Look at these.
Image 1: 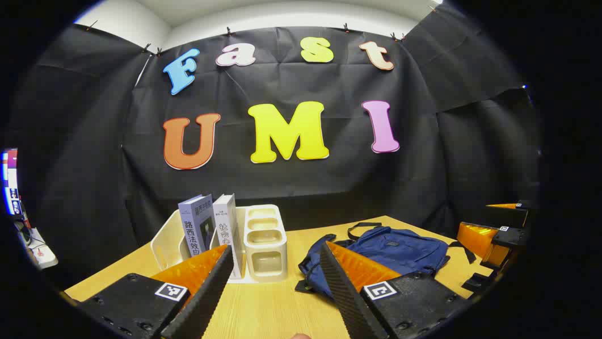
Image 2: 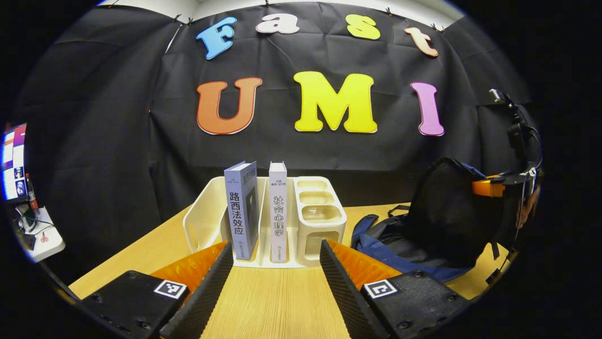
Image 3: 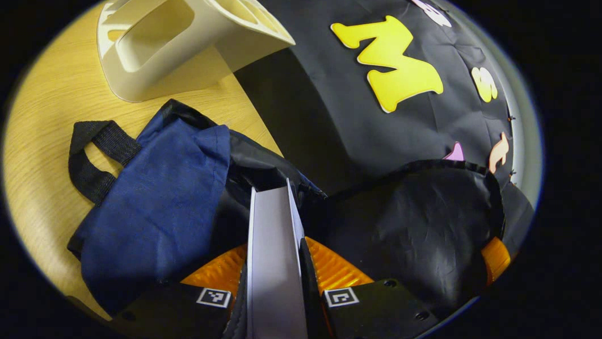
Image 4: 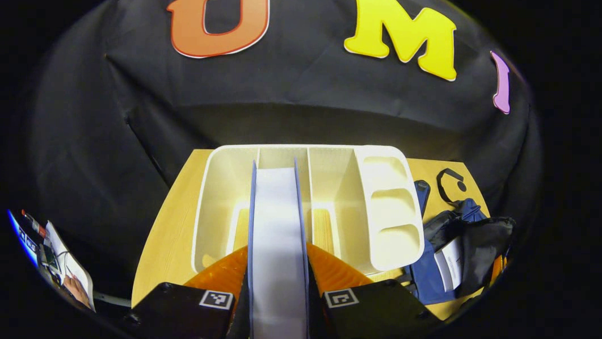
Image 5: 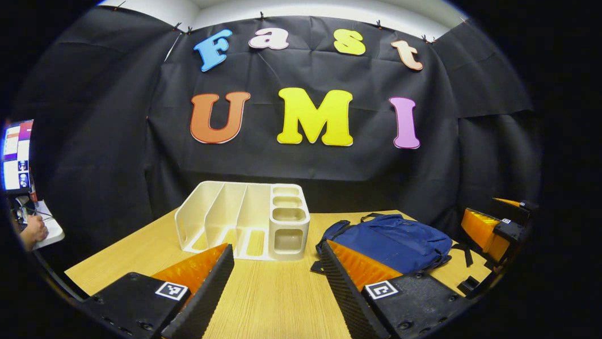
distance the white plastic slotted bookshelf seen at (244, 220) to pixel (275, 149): 386 mm.
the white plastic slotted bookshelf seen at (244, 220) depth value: 548 mm.
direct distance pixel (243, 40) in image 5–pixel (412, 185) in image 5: 1271 mm.
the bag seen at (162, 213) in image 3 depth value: 97 mm.
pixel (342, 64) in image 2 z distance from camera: 660 mm.
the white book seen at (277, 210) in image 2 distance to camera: 331 mm.
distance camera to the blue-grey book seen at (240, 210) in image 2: 323 mm.
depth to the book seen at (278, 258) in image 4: 105 mm.
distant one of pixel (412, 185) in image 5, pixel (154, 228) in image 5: Pixel (412, 185) in image 5.
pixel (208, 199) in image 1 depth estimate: 456 mm.
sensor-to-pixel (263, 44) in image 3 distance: 179 mm.
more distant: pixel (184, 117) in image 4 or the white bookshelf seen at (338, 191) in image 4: Pixel (184, 117) in image 4.
